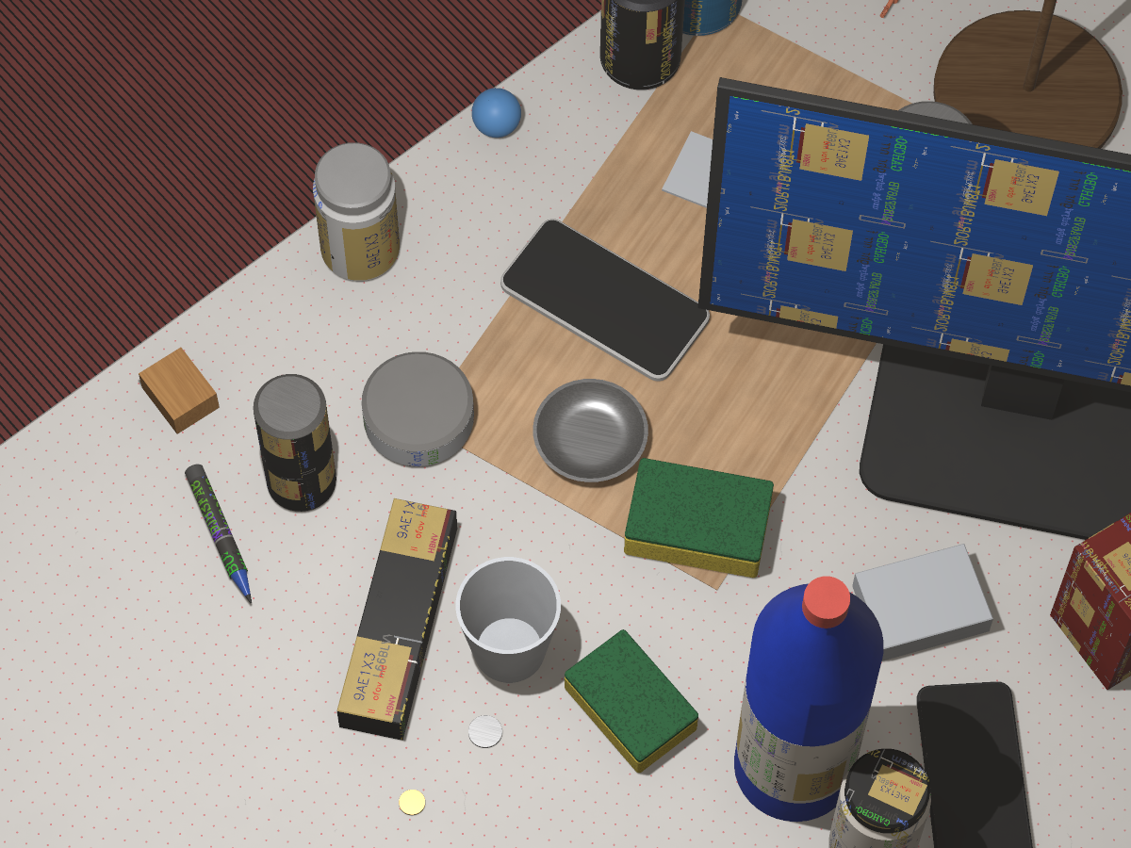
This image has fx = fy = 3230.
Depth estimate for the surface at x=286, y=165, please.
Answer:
11.2 ft
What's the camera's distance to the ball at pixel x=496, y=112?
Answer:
8.4 ft
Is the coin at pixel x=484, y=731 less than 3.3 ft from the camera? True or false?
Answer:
false
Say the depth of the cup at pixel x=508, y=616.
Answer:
7.9 ft
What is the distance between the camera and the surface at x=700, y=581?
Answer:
8.0 ft
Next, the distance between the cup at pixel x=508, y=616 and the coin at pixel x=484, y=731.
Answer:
0.3 ft
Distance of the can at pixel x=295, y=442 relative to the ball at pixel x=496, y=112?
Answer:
1.2 ft
